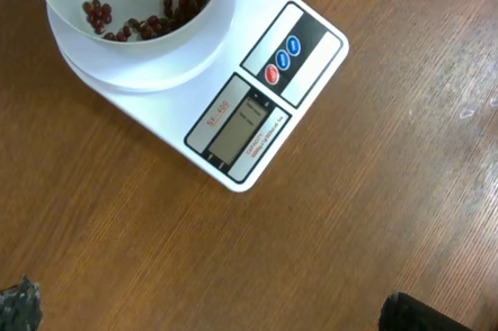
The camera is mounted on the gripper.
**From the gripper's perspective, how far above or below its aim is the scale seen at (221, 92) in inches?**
up 0.4 inches

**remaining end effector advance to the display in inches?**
7.9 inches

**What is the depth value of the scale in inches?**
11.0 inches

